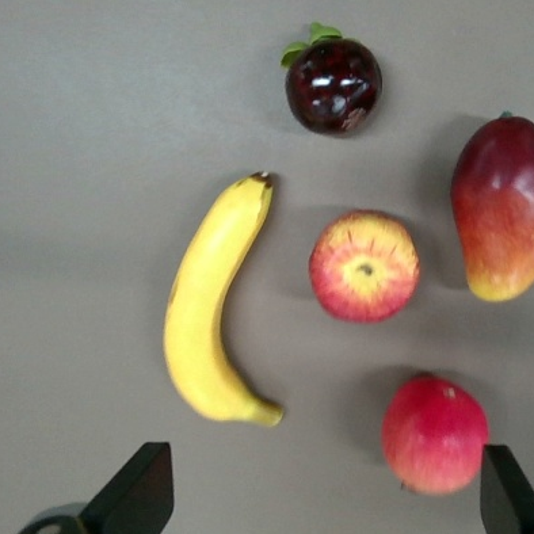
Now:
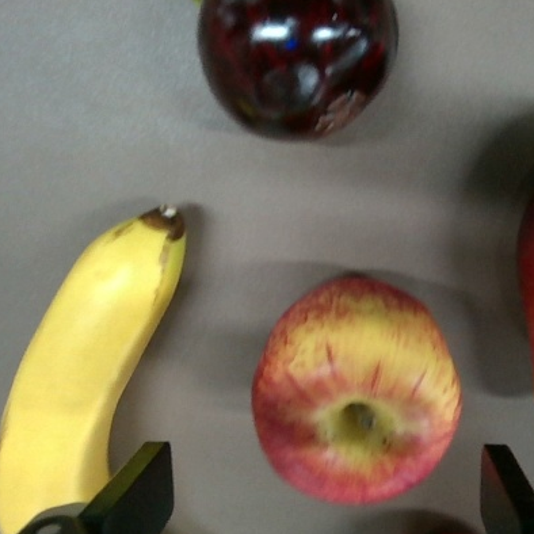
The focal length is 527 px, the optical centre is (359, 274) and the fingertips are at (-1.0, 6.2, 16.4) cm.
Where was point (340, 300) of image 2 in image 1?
[355, 214]
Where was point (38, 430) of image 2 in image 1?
[193, 290]
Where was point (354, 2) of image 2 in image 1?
[359, 67]
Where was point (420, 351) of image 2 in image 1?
[395, 235]
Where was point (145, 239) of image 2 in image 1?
[253, 187]
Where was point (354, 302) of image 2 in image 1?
[362, 215]
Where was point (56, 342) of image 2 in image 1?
[205, 242]
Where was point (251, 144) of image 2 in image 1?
[306, 139]
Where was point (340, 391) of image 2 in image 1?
[354, 253]
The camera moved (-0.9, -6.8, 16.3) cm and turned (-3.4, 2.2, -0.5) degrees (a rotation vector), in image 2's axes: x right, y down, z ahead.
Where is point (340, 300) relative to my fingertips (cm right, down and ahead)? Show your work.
In image 1: (355, 214)
Lens distortion: small
Without the rotation = (355, 214) rotated by (3.4, -2.2, 0.5) degrees = (335, 182)
Shift in y = 182 - 300 = -118 px
Pixels from centre = 182 - 274 = -92 px
Depth = (focal length * move down - pixels from centre * move ahead) / shift = (527 * (-6.8) - (-92) * 16.3) / (-118) = (-3583.6 - (-1499.6)) / (-118) = -2084 / (-118) = 17.7 cm
Right of the camera = (x - centre x) * depth / focal length = (340 - 359) * 17.7 / 527 = -0.6 cm
Down from the camera = (y - centre y) * depth / focal length = (300 - 274) * 17.7 / 527 = 0.9 cm
Offset = (right, down, depth) - fingertips = (-0.6, 0.9, 17.7) - (-1.0, 6.2, 16.4) = (0.4, -5.3, 1.3) cm
Between the fingers? no
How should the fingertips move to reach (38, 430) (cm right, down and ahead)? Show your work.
In image 1: (193, 290)
Lens distortion: small
Without the rotation = (193, 290) rotated by (3.4, -2.2, 0.5) degrees = (170, 257)
Shift in y = 257 - 430 = -173 px
Pixels from centre = 257 - 274 = -17 px
Depth = (focal length * move down - pixels from centre * move ahead) / shift = (527 * (-6.8) - (-17) * 16.3) / (-173) = (-3583.6 - (-277.1)) / (-173) = -3306.5 / (-173) = 19.1 cm
Right of the camera ~ -11.8 cm
Down from the camera ~ 5.7 cm
Offset = (right, down, depth) - fingertips = (-11.8, 5.7, 19.1) - (-1.0, 6.2, 16.4) = (-10.8, -0.5, 2.7) cm
Between the fingers? no
